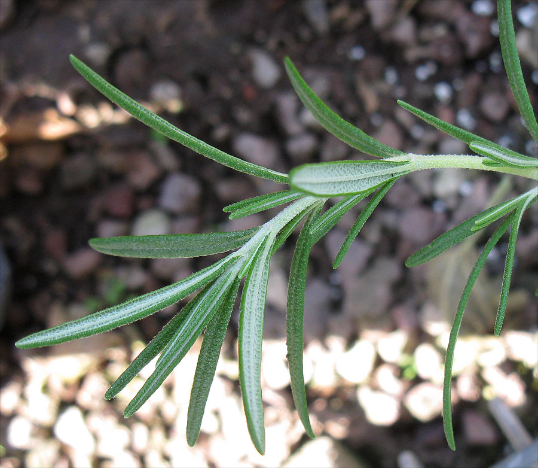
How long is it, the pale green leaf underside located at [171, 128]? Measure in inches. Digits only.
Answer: 1.0
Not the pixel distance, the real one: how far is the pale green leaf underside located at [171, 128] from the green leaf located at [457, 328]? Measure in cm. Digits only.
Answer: 3.8
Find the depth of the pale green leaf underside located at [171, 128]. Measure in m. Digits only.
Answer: 0.075
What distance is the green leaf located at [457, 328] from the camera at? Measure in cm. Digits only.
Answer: 8.1
